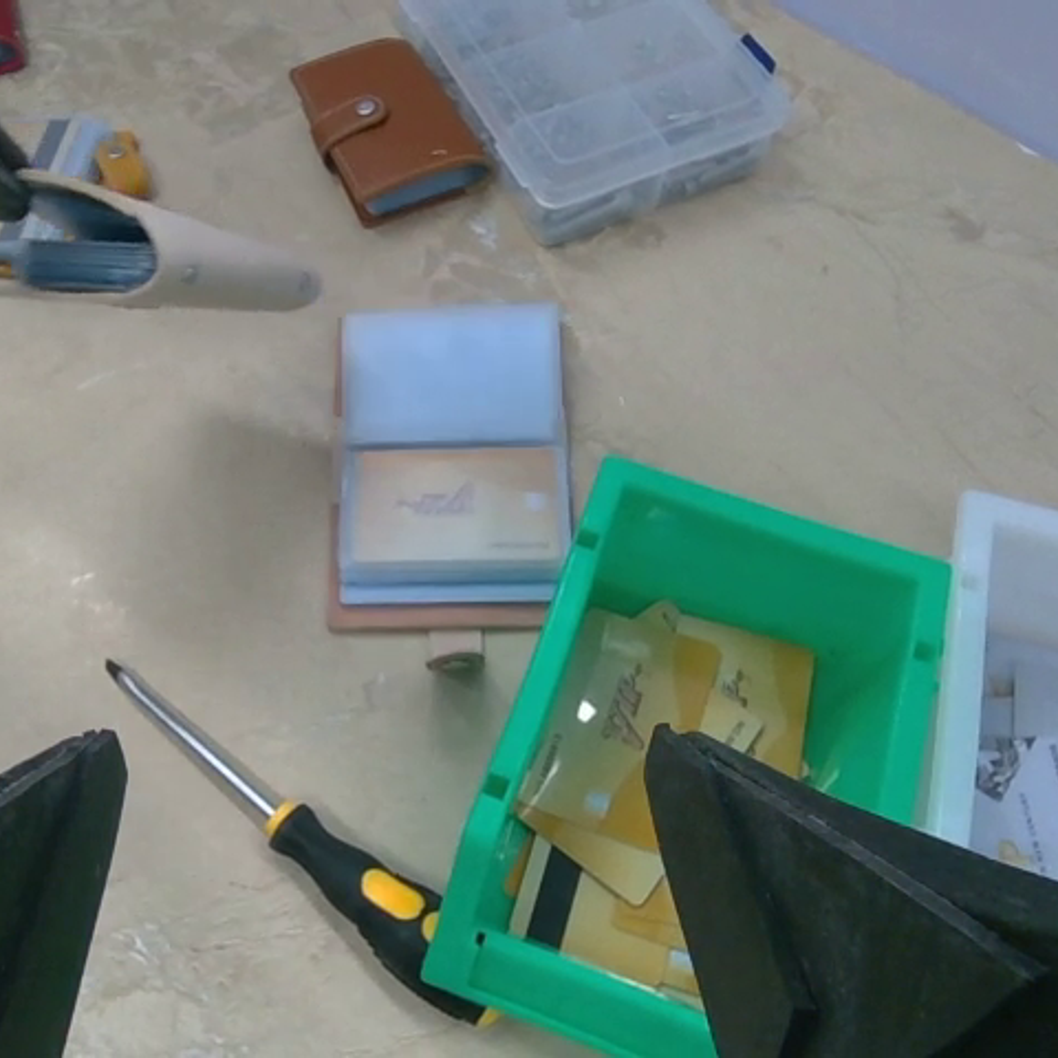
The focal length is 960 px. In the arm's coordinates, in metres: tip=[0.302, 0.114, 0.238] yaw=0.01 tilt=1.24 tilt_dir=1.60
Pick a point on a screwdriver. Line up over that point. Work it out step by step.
Screwdriver: pixel (378, 898)
Going straight down, the gripper lands at: (422, 867)
Error right in the image ≈ -0.015 m
Error up in the image ≈ -0.013 m
Image right, in the arm's axes = (cos(yaw), sin(yaw)) = (cos(0.01), sin(0.01)) = (1.000, 0.010)
Image up, in the arm's axes = (-sin(yaw), cos(yaw)) = (-0.010, 1.000)
Move = error right × image right + error up × image up = -0.015 × (1.000, 0.010) + (-0.013) × (-0.010, 1.000) = (-0.015, -0.013) m
Target = tip + move = (0.302, 0.114) + (-0.015, -0.013) = (0.287, 0.101) m
Distance to move = √((-0.015)² + (-0.013)²) = 0.01985 m
Lined up before moving (within 0.02 m)? 0.01985 < 0.02, so yes
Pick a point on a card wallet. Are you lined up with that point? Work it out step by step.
Card wallet: pixel (397, 144)
Going straight down, the gripper lands at: (422, 867)
Error right in the image ≈ -0.009 m
Error up in the image ≈ 0.344 m
Image right, in the arm's axes = (cos(yaw), sin(yaw)) = (cos(0.01), sin(0.01)) = (1.000, 0.010)
Image up, in the arm's axes = (-sin(yaw), cos(yaw)) = (-0.010, 1.000)
Move = error right × image right + error up × image up = -0.009 × (1.000, 0.010) + 0.344 × (-0.010, 1.000) = (-0.012, 0.344) m
Target = tip + move = (0.302, 0.114) + (-0.012, 0.344) = (0.290, 0.458) m
Distance to move = √((-0.012)² + 0.344²) = 0.344 m
Lined up (within 0.02 m)? 0.344 ≥ 0.02, so no
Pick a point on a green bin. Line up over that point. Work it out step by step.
Green bin: pixel (761, 571)
Going straight down, the gripper lands at: (422, 867)
Error right in the image ≈ 0.123 m
Error up in the image ≈ 0.094 m
Image right, in the arm's axes = (cos(yaw), sin(yaw)) = (cos(0.01), sin(0.01)) = (1.000, 0.010)
Image up, in the arm's axes = (-sin(yaw), cos(yaw)) = (-0.010, 1.000)
Move = error right × image right + error up × image up = 0.123 × (1.000, 0.010) + 0.094 × (-0.010, 1.000) = (0.122, 0.095) m
Target = tip + move = (0.302, 0.114) + (0.122, 0.095) = (0.424, 0.209) m
Distance to move = √(0.122² + 0.095²) = 0.155 m
Lined up before moving (within 0.02 m)? 0.155 ≥ 0.02, so no
